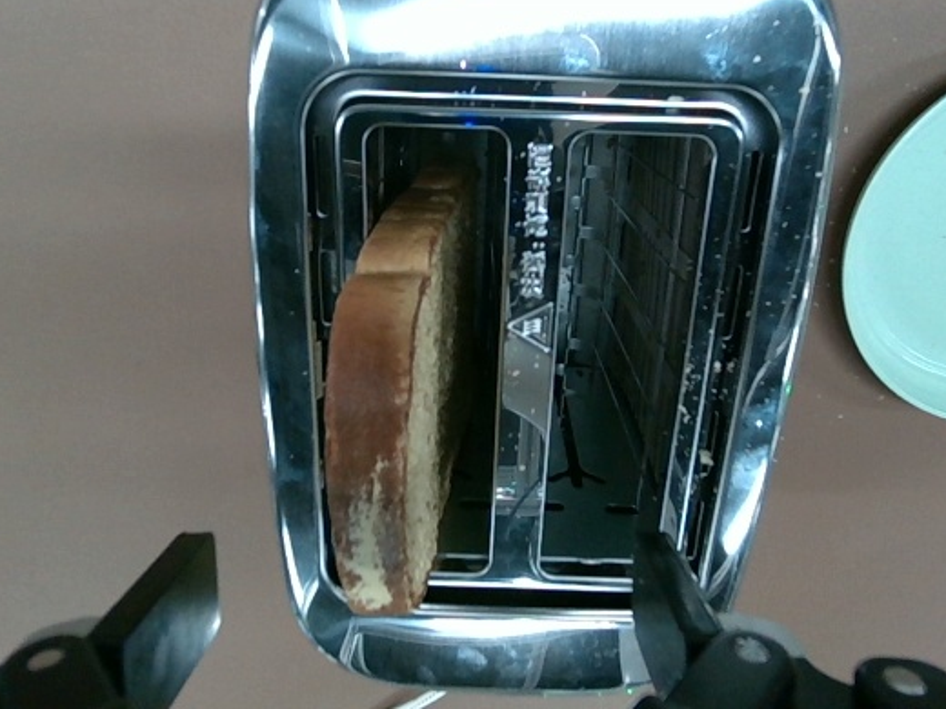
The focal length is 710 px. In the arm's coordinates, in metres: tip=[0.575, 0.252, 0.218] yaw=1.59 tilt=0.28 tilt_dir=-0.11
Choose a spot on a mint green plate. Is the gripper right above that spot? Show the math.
Mint green plate: at (945, 273)
Spot straight below the gripper: (434, 490)
Offset right in the picture ≈ 0.252 m
Offset up in the picture ≈ -0.015 m, ignoring height (the point only appears above the landing spot because of the viewpoint)
Picture right, in the arm's axes = (cos(yaw), sin(yaw)) = (cos(1.59), sin(1.59)) = (-0.019, 1.000)
Picture up, in the arm's axes = (-sin(yaw), cos(yaw)) = (-1.000, -0.019)
Move = offset right × picture right + offset up × picture up = 0.252 × (-0.019, 1.000) + (-0.015) × (-1.000, -0.019) = (0.010, 0.252) m
Goal = tip + move = (0.575, 0.252) + (0.010, 0.252) = (0.585, 0.504) m
Distance to move = √(0.010² + 0.252²) = 0.252 m
Lined up (within 0.02 m)? 0.252 ≥ 0.02, so no
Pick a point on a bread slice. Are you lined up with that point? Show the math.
Bread slice: at (402, 308)
Spot straight below the gripper: (434, 490)
Offset right in the picture ≈ -0.005 m
Offset up in the picture ≈ 0.054 m
Picture right, in the arm's axes = (cos(yaw), sin(yaw)) = (cos(1.59), sin(1.59)) = (-0.019, 1.000)
Picture up, in the arm's axes = (-sin(yaw), cos(yaw)) = (-1.000, -0.019)
Move = offset right × picture right + offset up × picture up = -0.005 × (-0.019, 1.000) + 0.054 × (-1.000, -0.019) = (-0.054, -0.006) m
Goal = tip + move = (0.575, 0.252) + (-0.054, -0.006) = (0.521, 0.246) m
Distance to move = √((-0.054)² + (-0.006)²) = 0.054 m
Lined up (within 0.02 m)? 0.054 ≥ 0.02, so no
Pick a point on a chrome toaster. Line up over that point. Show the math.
Chrome toaster: at (621, 53)
Spot straight below the gripper: (434, 490)
Offset right in the picture ≈ 0.046 m
Offset up in the picture ≈ 0.107 m
Picture right, in the arm's axes = (cos(yaw), sin(yaw)) = (cos(1.59), sin(1.59)) = (-0.019, 1.000)
Picture up, in the arm's axes = (-sin(yaw), cos(yaw)) = (-1.000, -0.019)
Move = offset right × picture right + offset up × picture up = 0.046 × (-0.019, 1.000) + 0.107 × (-1.000, -0.019) = (-0.108, 0.044) m
Goal = tip + move = (0.575, 0.252) + (-0.108, 0.044) = (0.467, 0.296) m
Distance to move = √((-0.108)² + 0.044²) = 0.117 m
Lined up before the move (within 0.02 m)? 0.117 ≥ 0.02, so no
